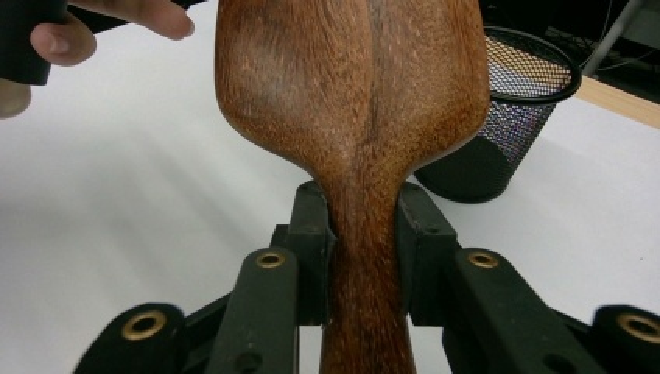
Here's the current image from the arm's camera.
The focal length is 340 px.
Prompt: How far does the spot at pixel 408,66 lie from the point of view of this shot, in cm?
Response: 9.2 centimetres

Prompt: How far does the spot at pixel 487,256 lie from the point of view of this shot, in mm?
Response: 71 millimetres

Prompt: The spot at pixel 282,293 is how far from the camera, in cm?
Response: 6.0 centimetres

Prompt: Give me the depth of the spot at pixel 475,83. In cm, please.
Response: 9.4 centimetres

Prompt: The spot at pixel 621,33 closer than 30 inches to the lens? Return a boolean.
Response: False

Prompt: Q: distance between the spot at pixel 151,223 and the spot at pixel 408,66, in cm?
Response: 21.9 centimetres

